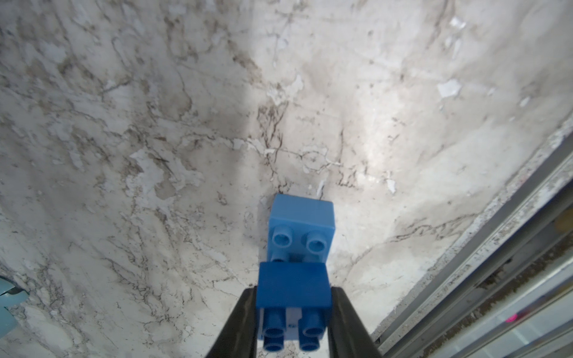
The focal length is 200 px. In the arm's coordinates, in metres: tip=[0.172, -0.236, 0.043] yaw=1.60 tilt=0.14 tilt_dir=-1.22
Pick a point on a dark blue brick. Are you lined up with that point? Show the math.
Dark blue brick: at (295, 278)
Where the gripper would land: (289, 296)
Error right in the picture ≈ 0.002 m
Error up in the picture ≈ 0.016 m
Picture right, in the arm's axes = (cos(yaw), sin(yaw)) = (cos(1.60), sin(1.60)) = (-0.029, 1.000)
Picture up, in the arm's axes = (-sin(yaw), cos(yaw)) = (-1.000, -0.029)
Move = error right * picture right + error up * picture up = 0.002 * (-0.029, 1.000) + 0.016 * (-1.000, -0.029) = (-0.016, 0.002) m
Goal = tip + move = (0.172, -0.236) + (-0.016, 0.002) = (0.156, -0.234) m
Distance to move = sqrt((-0.016)^2 + 0.002^2) = 0.016 m
Lined up (within 0.02 m)? 0.016 < 0.02, so yes
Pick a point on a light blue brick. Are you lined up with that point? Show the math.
Light blue brick: at (302, 223)
Where the gripper would land: (289, 296)
Error right in the picture ≈ 0.004 m
Error up in the picture ≈ 0.030 m
Picture right, in the arm's axes = (cos(yaw), sin(yaw)) = (cos(1.60), sin(1.60)) = (-0.029, 1.000)
Picture up, in the arm's axes = (-sin(yaw), cos(yaw)) = (-1.000, -0.029)
Move = error right * picture right + error up * picture up = 0.004 * (-0.029, 1.000) + 0.030 * (-1.000, -0.029) = (-0.030, 0.003) m
Goal = tip + move = (0.172, -0.236) + (-0.030, 0.003) = (0.142, -0.233) m
Distance to move = sqrt((-0.030)^2 + 0.003^2) = 0.030 m
Lined up (within 0.02 m)? 0.030 >= 0.02, so no
